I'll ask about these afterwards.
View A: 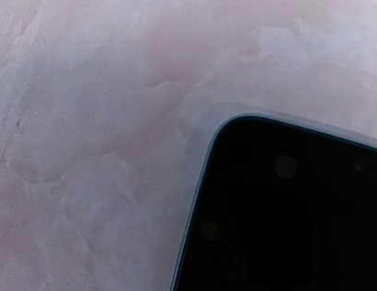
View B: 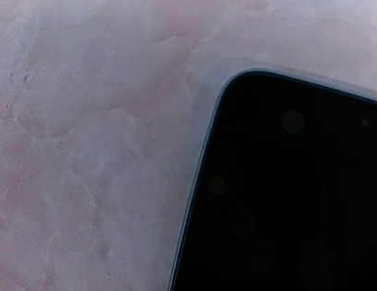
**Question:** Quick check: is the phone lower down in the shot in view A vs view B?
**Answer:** yes

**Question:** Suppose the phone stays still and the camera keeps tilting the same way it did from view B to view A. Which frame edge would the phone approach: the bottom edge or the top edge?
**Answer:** the bottom edge

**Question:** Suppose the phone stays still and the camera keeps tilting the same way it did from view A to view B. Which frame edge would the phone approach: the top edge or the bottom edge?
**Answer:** the top edge

